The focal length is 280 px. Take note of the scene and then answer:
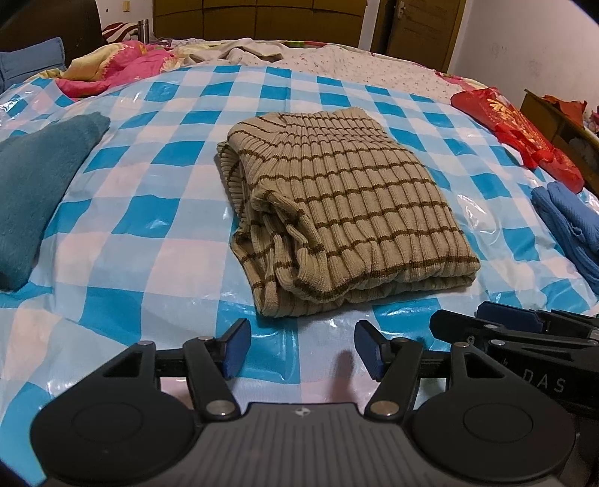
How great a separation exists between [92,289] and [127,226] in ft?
0.227

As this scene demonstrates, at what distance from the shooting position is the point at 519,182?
1.184 ft

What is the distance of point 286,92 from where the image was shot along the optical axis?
445 millimetres

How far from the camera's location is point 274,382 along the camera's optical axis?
15.7 cm

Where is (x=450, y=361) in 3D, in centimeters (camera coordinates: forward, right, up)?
(8.0, 5.1, -3.5)

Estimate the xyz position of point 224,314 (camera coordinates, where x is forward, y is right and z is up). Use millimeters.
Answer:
(176, -51, -37)

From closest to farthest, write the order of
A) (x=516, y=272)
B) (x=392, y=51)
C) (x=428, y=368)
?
(x=428, y=368) < (x=516, y=272) < (x=392, y=51)

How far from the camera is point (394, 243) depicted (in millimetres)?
189

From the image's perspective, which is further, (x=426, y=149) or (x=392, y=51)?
(x=392, y=51)

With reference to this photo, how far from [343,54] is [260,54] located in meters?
0.299

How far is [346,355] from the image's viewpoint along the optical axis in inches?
6.78

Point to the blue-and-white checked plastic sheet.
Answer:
(150, 232)

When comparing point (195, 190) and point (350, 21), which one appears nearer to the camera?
point (195, 190)

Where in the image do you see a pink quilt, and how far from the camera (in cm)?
(124, 64), 53.6 cm

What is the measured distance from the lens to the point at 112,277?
0.174m

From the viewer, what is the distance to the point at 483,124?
502 millimetres

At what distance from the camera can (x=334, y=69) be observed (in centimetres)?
63.3

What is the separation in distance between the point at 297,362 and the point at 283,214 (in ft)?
0.321

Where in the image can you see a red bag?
[524, 131]

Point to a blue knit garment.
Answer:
(569, 225)

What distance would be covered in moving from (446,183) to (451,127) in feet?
0.733

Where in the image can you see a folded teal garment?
[34,187]
